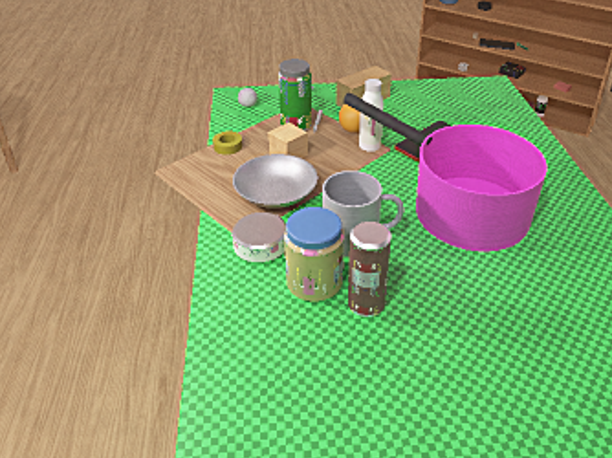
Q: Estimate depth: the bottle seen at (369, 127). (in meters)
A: 1.099
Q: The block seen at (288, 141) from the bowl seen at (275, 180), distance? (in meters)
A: 0.075
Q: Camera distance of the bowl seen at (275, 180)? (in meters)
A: 1.061
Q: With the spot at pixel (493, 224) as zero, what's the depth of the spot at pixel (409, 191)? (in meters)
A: 0.159
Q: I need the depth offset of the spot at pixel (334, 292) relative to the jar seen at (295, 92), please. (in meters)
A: -0.271
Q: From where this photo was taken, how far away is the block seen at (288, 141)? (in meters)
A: 1.070
